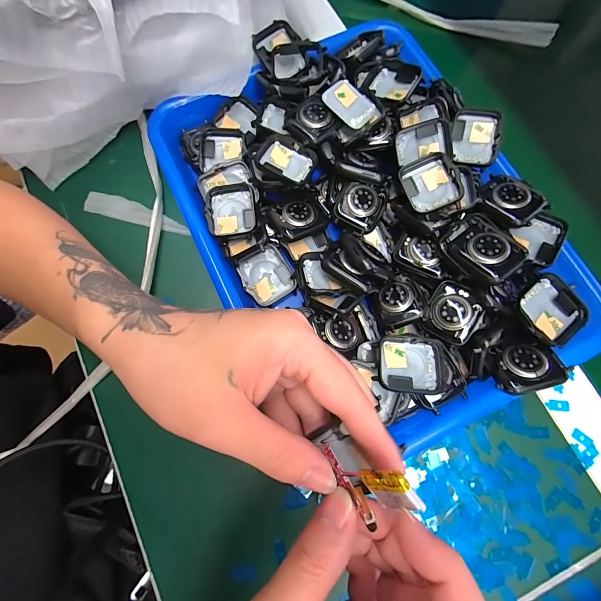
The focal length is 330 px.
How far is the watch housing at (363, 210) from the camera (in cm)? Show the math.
Edges: (335, 198), (382, 214)
Physical size: about 3.8 cm
Apparent size = sqrt((382 - 335)^2 + (214 - 198)^2) = 50 px
Distance from the camera = focal length * physical size / apparent size = 330 * 3.8 / 50 = 25.1 cm
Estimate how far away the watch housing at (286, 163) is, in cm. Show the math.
Edges: (259, 147), (310, 175)
Physical size: about 4.6 cm
Apparent size = sqrt((310 - 259)^2 + (175 - 147)^2) = 58 px
Distance from the camera = focal length * physical size / apparent size = 330 * 4.6 / 58 = 26.2 cm
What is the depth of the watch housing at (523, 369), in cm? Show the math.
Edges: (488, 369), (566, 369)
Physical size: about 5.3 cm
Apparent size = 566 - 488 = 78 px
Distance from the camera = focal length * physical size / apparent size = 330 * 5.3 / 78 = 22.4 cm
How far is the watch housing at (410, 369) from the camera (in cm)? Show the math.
Edges: (378, 371), (451, 371)
Physical size: about 5.0 cm
Apparent size = 451 - 378 = 73 px
Distance from the camera = focal length * physical size / apparent size = 330 * 5.0 / 73 = 22.6 cm
